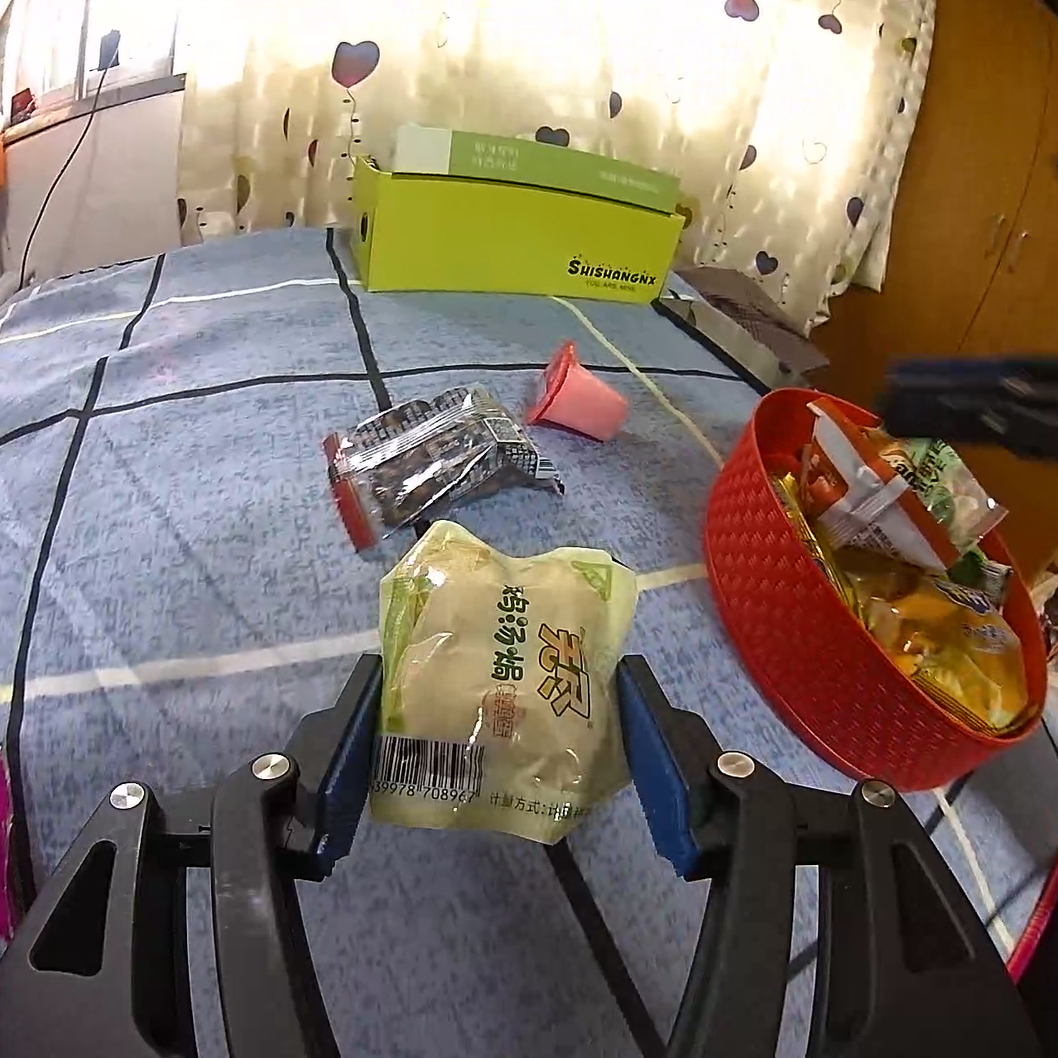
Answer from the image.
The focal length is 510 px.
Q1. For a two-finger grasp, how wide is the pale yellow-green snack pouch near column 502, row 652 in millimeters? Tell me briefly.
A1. Something like 50 mm.

